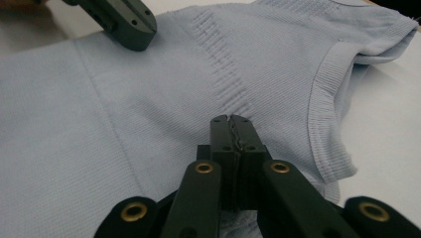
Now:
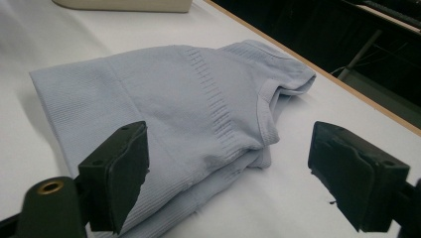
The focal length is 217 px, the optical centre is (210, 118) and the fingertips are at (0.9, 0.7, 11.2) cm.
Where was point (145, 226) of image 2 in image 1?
out of view
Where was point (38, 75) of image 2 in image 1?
out of view
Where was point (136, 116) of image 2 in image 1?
[107, 134]
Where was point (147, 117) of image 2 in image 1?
[124, 136]
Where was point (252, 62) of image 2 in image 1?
[305, 18]
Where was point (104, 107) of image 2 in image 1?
[62, 119]
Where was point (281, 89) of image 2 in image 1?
[357, 57]
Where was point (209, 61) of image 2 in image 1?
[227, 32]
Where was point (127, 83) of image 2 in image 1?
[101, 81]
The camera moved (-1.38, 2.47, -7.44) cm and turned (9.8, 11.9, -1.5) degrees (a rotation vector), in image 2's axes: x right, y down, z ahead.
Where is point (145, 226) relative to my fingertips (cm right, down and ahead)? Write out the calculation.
In image 1: out of view, so can't triangulate
Depth by eye: about 12.4 cm
Right of the camera = (x - centre x) * depth / focal length = (145 - 210) * 12.4 / 217 = -3.7 cm
Down from the camera = (y - centre y) * depth / focal length = (226 - 118) * 12.4 / 217 = 6.2 cm
Offset = (right, down, depth) - fingertips = (-3.7, 6.2, 12.4) - (0.9, 0.7, 11.2) = (-4.6, 5.5, 1.2) cm
Would closing now pinch that exact spot? no
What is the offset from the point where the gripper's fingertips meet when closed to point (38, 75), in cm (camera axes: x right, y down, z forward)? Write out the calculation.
In image 1: out of view, so can't triangulate
Depth by eye: about 16.6 cm
Right of the camera = (x - centre x) * depth / focal length = (38 - 210) * 16.6 / 217 = -13.2 cm
Down from the camera = (y - centre y) * depth / focal length = (75 - 118) * 16.6 / 217 = -3.3 cm
Offset = (right, down, depth) - fingertips = (-13.2, -3.3, 16.6) - (0.9, 0.7, 11.2) = (-14.1, -4.0, 5.4) cm
Would closing now pinch that exact spot? no
